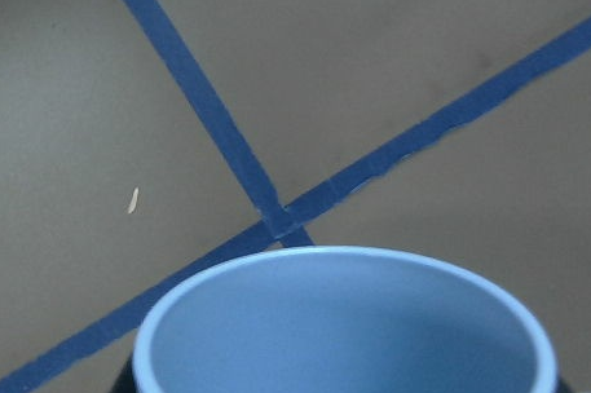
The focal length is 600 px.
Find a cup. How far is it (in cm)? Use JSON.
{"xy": [317, 344], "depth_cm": 14.7}
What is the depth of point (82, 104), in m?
0.211
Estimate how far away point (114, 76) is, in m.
0.211
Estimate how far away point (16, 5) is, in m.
0.208
